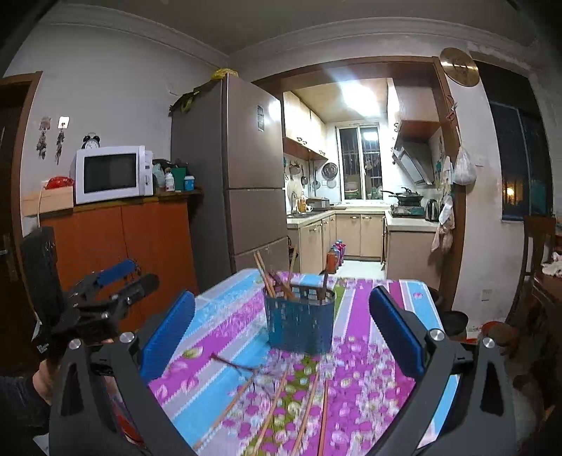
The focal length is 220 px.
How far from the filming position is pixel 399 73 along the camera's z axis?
121.2cm

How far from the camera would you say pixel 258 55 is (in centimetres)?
152.1

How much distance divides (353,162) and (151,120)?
3.227m

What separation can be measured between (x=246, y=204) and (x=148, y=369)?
114.4 centimetres

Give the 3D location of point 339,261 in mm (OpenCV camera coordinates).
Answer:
(828, 427, 3009)

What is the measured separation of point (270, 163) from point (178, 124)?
0.726 m

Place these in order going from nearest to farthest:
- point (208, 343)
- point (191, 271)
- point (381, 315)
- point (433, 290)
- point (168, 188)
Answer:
point (381, 315), point (208, 343), point (168, 188), point (191, 271), point (433, 290)

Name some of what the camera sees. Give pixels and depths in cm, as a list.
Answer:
- tall fridge (232, 182): 107.4 cm
- microwave (109, 174): 69.2 cm
- orange cabinet (123, 246): 77.9 cm

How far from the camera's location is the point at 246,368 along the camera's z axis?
14.67 inches

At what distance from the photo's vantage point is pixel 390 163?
315.0 centimetres

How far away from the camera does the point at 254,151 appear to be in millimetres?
1202

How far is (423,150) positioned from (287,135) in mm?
1492

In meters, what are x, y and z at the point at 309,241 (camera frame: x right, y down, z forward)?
(0.287, 0.101, 2.246)

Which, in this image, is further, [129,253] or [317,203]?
[317,203]

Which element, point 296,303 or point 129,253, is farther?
point 129,253

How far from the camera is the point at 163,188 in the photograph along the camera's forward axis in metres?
0.987

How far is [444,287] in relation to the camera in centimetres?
134.9

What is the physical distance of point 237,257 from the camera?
113.9cm
